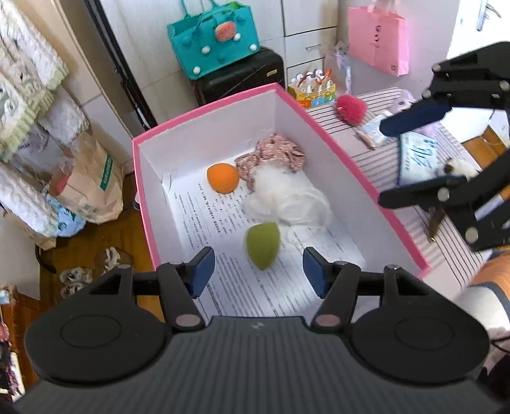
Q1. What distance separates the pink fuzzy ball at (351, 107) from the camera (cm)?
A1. Roughly 37 cm from the viewpoint.

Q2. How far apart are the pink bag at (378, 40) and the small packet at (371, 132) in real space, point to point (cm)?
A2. Just about 75 cm.

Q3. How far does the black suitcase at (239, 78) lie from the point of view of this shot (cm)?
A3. Maybe 78 cm.

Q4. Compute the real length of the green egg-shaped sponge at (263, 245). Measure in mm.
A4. It comes to about 55 mm.

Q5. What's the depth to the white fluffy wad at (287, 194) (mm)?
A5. Its depth is about 263 mm.

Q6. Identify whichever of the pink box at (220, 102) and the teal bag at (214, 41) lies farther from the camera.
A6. The farther one is the teal bag.

